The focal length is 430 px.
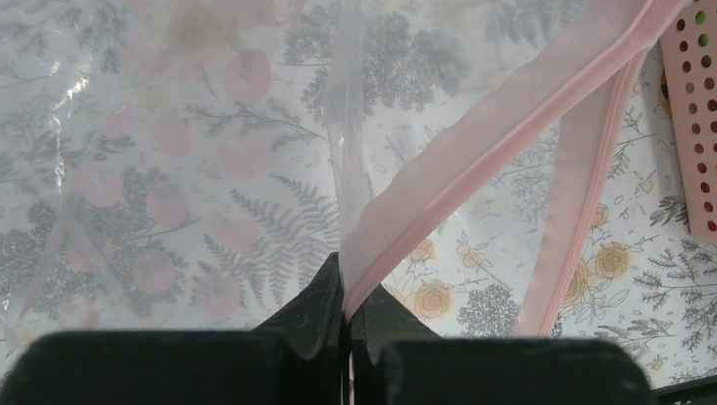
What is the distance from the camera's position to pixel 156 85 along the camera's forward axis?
0.955ft

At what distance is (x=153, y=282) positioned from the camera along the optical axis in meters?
0.301

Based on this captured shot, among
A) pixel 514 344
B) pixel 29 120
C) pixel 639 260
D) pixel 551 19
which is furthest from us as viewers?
pixel 639 260

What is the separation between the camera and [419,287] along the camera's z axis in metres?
0.321

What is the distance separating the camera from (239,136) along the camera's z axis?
0.982 ft

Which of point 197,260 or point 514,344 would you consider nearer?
point 514,344

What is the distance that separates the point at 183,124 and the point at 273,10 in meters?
0.100

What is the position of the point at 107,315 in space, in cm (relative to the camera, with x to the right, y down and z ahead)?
(-17.9, 8.1, 29.9)

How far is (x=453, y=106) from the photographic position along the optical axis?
313mm

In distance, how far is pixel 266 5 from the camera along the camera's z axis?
294mm

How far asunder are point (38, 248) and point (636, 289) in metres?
0.449

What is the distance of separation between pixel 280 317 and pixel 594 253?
1.040 feet

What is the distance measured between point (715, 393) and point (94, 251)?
0.501 meters

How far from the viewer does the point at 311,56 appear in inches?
11.82

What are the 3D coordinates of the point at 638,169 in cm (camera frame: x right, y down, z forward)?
(21.7, -2.5, 33.1)

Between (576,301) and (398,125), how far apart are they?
0.198 m

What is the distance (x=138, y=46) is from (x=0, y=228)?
0.517 feet

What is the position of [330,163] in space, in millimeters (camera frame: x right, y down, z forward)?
(-20, -28, 307)

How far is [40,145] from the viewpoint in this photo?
0.939ft

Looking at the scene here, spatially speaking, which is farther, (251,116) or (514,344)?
(251,116)

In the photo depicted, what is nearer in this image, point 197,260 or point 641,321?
point 197,260

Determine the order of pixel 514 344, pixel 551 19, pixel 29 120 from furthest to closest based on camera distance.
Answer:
pixel 551 19, pixel 29 120, pixel 514 344

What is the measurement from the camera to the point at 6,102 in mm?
282
